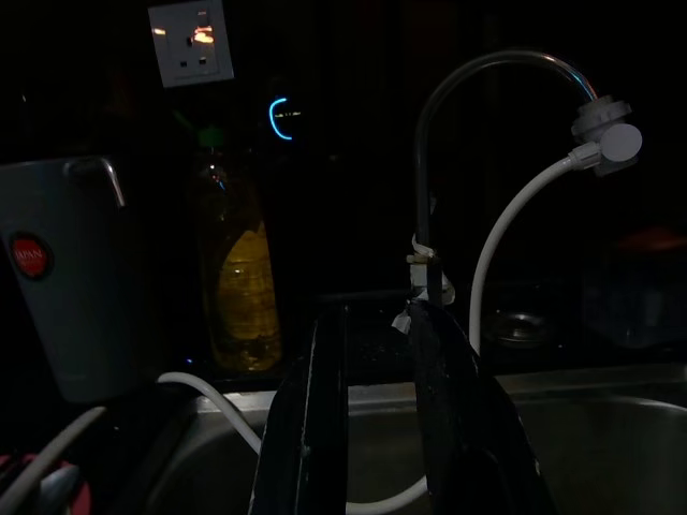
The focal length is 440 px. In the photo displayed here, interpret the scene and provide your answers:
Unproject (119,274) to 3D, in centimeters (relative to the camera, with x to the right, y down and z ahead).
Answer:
(-21.6, 2.6, 41.8)

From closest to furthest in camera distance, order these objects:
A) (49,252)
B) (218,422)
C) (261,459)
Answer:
(261,459) → (49,252) → (218,422)

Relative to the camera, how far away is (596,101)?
35.4 centimetres

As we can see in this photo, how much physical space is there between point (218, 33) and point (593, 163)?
0.38 m

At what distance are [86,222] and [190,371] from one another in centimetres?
19.2

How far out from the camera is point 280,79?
0.48 m

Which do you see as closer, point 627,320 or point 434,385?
point 434,385

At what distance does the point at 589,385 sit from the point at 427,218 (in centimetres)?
23.4

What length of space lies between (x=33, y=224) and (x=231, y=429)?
26.0cm

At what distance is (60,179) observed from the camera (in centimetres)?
37.7

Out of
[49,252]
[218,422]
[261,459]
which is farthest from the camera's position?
[218,422]

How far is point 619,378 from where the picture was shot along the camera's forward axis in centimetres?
43.7

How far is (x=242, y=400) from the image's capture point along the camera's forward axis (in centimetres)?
44.9

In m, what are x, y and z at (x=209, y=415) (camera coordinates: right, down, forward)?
(-0.137, 0.173, 0.443)

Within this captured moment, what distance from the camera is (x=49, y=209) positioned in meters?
0.38

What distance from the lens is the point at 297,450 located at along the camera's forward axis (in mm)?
63

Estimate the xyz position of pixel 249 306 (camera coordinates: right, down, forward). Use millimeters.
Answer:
(-103, 65, 475)

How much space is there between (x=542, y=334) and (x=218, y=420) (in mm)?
356

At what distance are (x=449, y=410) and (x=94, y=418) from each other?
1.369ft

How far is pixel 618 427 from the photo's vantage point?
0.42m

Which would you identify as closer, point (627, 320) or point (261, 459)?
point (261, 459)

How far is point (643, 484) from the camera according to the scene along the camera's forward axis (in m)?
0.42
